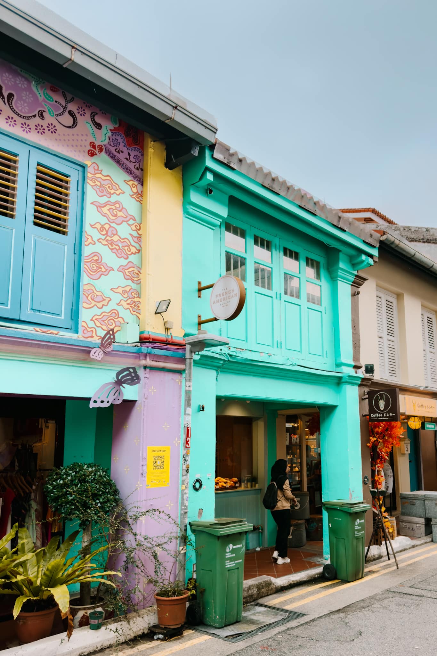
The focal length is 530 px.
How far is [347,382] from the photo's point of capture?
34.0ft

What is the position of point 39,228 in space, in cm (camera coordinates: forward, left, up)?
(628, 211, 117)

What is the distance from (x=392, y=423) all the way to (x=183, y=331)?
591cm

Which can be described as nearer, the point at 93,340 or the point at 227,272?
the point at 93,340

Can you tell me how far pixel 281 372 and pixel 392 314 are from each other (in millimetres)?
5634

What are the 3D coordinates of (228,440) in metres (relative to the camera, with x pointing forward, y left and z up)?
(11.02, -0.21, -2.33)

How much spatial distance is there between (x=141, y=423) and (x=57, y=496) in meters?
1.28

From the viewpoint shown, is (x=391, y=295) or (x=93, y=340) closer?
(x=93, y=340)

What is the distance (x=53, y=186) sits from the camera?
645cm

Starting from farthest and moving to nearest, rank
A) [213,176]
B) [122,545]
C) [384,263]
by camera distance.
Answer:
1. [384,263]
2. [213,176]
3. [122,545]

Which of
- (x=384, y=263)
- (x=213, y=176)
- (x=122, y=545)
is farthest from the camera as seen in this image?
(x=384, y=263)

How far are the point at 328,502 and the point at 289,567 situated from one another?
1.44m

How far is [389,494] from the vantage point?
46.1 feet

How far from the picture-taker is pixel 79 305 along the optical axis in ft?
21.3

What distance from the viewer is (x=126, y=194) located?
7191 millimetres

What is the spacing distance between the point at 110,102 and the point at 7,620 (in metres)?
6.50

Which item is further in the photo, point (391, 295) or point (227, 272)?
point (391, 295)

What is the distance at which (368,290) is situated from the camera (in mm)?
12023

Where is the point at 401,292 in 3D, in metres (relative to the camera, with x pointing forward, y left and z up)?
(13.46, -4.64, 0.90)

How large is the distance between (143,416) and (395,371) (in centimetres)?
847

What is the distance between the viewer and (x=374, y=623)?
6.48m

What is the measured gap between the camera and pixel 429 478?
616 inches

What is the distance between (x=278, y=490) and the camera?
9.91 m
